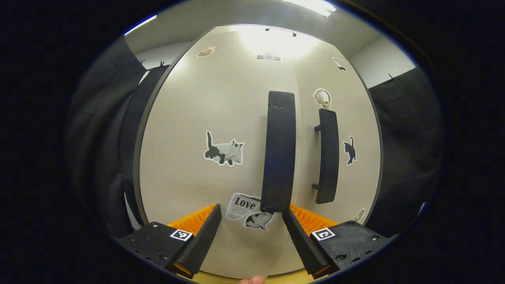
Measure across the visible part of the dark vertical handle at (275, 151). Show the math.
Real size ≈ 3.1 cm
Endpoints: (265, 151), (294, 153)
Apparent size = √((294 - 265)² + (153 - 151)²) = 29 px
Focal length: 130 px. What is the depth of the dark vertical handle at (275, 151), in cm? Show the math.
Depth = focal length × real size / apparent size = 130 × 3.1 / 29 = 13.9 cm
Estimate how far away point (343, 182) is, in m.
0.155
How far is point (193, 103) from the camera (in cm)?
17.4
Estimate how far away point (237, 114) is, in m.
0.171
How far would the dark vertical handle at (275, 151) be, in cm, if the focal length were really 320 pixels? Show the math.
Depth = focal length × real size / apparent size = 320 × 3.1 / 29 = 34.2 cm
